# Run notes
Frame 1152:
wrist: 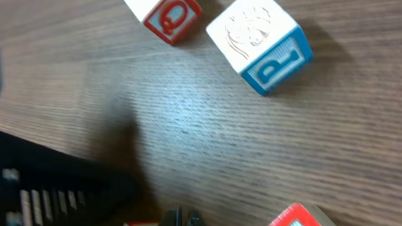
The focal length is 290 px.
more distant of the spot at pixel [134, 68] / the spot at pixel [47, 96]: spot at pixel [47, 96]
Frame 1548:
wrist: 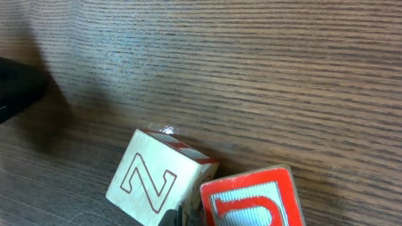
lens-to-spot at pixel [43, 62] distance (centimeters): 17
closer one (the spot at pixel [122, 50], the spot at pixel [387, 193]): spot at pixel [387, 193]
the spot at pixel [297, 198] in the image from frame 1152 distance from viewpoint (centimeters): 12
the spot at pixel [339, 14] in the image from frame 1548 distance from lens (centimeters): 12
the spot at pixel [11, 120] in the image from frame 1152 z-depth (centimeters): 26
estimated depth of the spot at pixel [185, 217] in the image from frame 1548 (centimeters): 10
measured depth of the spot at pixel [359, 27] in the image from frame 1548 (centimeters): 12
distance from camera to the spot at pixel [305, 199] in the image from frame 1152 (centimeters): 12
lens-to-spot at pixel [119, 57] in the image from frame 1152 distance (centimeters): 21
